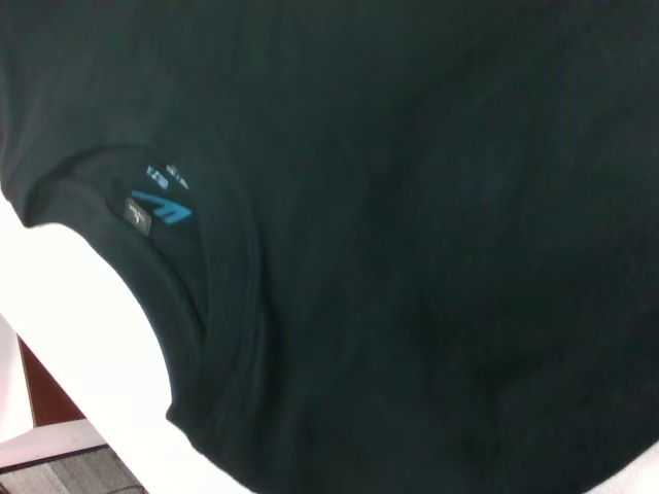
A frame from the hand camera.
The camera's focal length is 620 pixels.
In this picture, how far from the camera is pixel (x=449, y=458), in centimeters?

23.6 cm

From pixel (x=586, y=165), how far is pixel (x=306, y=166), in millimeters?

113 mm

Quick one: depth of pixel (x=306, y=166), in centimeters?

27.2 cm

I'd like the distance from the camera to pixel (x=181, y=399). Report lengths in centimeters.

29.7 cm

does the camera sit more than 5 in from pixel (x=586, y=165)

yes

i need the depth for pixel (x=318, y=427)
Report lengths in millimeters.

263 mm

